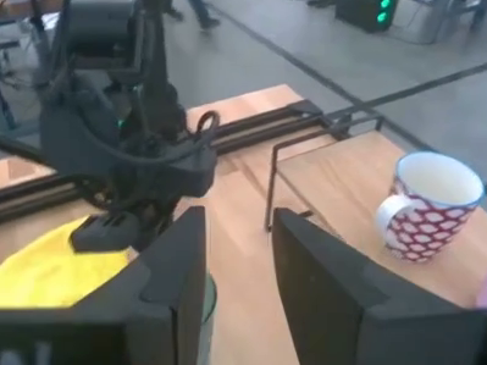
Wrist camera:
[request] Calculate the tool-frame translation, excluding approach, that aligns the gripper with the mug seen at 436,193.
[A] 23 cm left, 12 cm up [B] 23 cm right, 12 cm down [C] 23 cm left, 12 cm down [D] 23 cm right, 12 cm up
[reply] B
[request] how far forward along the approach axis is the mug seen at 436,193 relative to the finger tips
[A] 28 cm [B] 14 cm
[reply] A
